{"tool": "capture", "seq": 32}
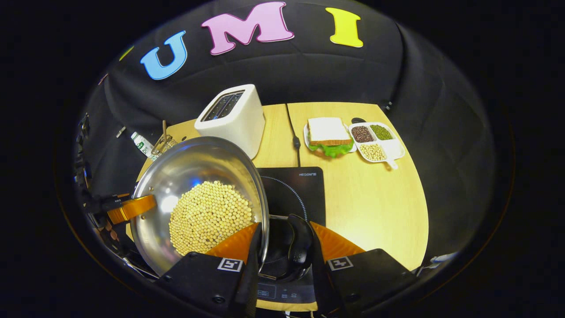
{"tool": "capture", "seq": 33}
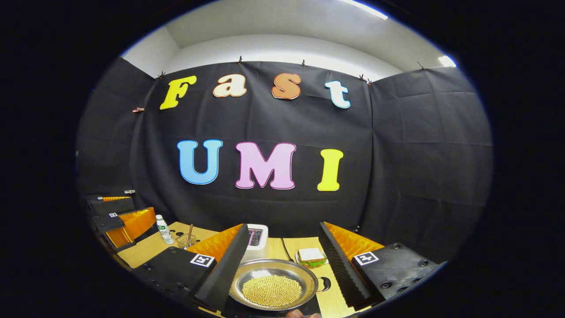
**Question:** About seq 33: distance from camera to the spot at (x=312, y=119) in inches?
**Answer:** 35.8

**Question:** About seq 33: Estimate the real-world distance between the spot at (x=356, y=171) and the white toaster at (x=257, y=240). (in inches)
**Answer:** 32.4

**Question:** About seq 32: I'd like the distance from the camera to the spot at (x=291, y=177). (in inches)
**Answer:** 11.3

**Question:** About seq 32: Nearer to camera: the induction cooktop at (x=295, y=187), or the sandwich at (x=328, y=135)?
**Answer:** induction cooktop

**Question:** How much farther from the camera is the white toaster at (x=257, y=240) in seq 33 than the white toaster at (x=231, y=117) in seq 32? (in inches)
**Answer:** 8.4

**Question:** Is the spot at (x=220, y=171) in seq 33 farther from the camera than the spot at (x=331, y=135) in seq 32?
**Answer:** Yes.

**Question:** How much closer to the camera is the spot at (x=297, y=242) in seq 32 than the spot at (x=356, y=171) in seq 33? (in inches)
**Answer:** 32.6

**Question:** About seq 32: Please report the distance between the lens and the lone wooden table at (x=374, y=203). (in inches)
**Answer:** 10.2

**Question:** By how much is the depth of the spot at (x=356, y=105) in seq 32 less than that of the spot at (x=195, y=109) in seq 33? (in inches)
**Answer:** 11.4

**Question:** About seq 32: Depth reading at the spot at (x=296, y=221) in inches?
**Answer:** 4.6

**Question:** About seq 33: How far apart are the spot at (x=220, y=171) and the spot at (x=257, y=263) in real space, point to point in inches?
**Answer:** 25.5

